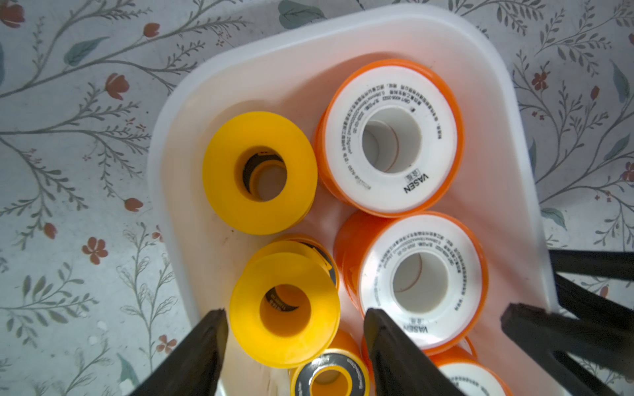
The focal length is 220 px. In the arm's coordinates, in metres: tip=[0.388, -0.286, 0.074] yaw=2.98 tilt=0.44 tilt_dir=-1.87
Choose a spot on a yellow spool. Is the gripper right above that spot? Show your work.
Yellow spool: at (285, 346)
Where the gripper would land: (299, 299)
Gap right in the picture ~ -0.008 m
Gap up in the picture ~ -0.018 m
Picture right, in the arm's axes = (cos(yaw), sin(yaw)) = (cos(2.98), sin(2.98)) = (-0.987, 0.161)
Picture up, in the arm's axes = (-sin(yaw), cos(yaw)) = (-0.161, -0.987)
Move = gap right * picture right + gap up * picture up = -0.008 * (-0.987, 0.161) + (-0.018) * (-0.161, -0.987) = (0.011, 0.016) m
New position = tip + move = (0.388, -0.286) + (0.011, 0.016) = (0.399, -0.270) m
Length of the move = sqrt(0.011**2 + 0.016**2) = 0.019 m
Lined up (within 0.02 m)? 0.019 < 0.02, so yes
